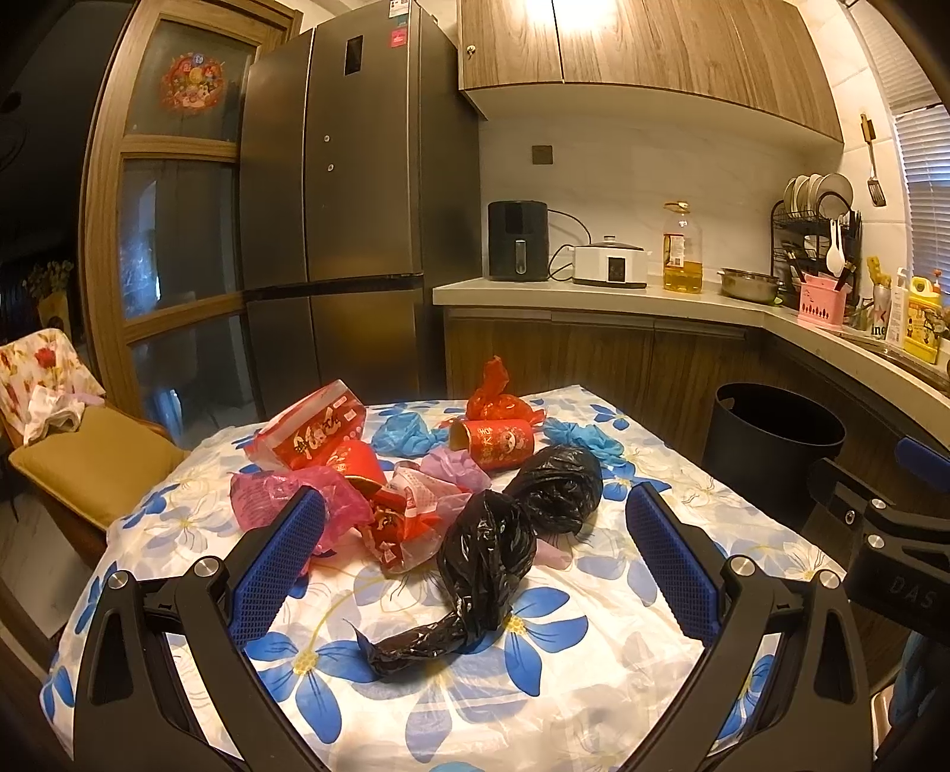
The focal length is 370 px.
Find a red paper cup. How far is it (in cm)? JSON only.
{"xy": [496, 443], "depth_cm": 38.1}
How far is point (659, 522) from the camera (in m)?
0.09
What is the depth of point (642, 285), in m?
1.14
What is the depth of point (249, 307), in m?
1.13
